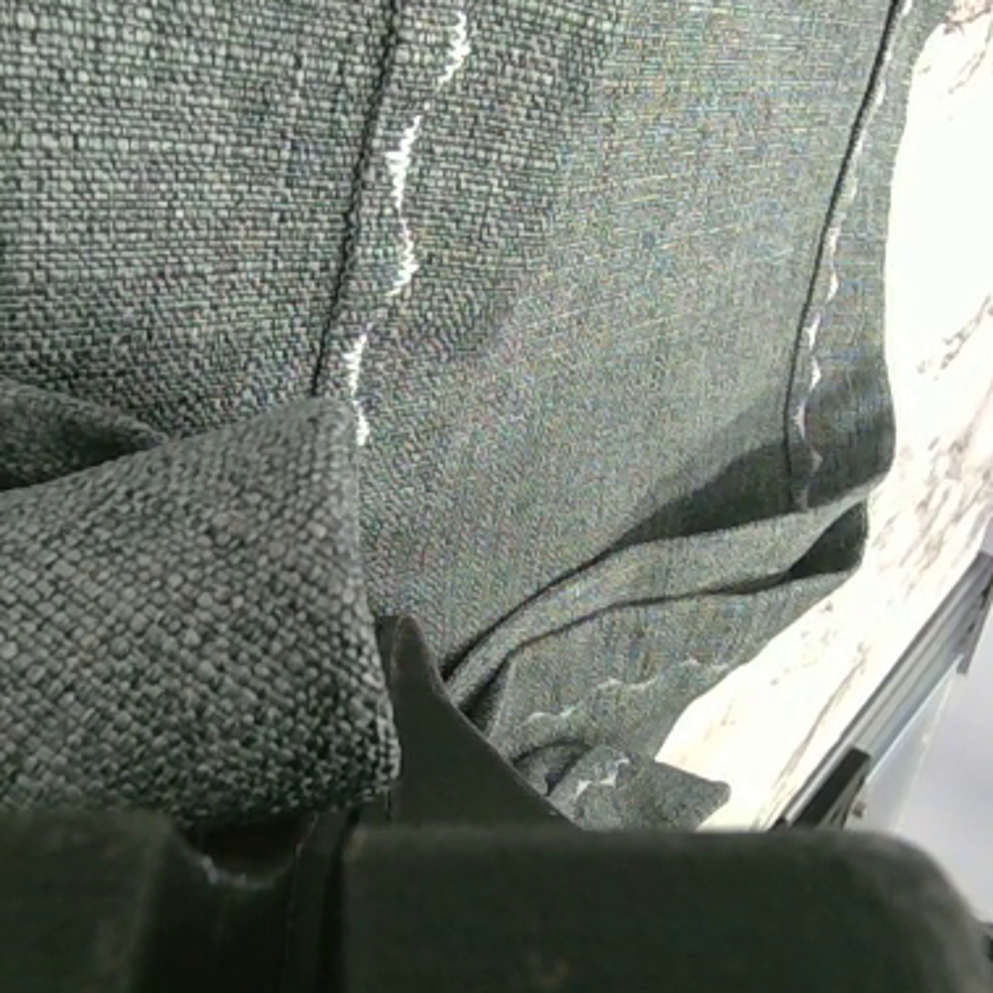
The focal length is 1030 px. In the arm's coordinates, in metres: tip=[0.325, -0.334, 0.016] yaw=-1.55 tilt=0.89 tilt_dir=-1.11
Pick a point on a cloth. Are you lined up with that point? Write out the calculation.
Cloth: pixel (499, 161)
Where the gripper would land if lowered straight down: (345, 619)
Offset right in the picture ≈ 0.032 m
Offset up in the picture ≈ 0.060 m
Picture right, in the arm's axes = (cos(yaw), sin(yaw)) = (cos(-1.55), sin(-1.55)) = (0.021, -1.000)
Picture up, in the arm's axes = (-sin(yaw), cos(yaw)) = (1.000, 0.021)
Move = offset right * picture right + offset up * picture up = 0.032 * (0.021, -1.000) + 0.060 * (1.000, 0.021) = (0.061, -0.031) m
Target = tip + move = (0.325, -0.334) + (0.061, -0.031) = (0.386, -0.365) m
Length of the move = sqrt(0.061^2 + (-0.031)^2) = 0.068 m
Lined up (within 0.02 m)? 0.068 >= 0.02, so no
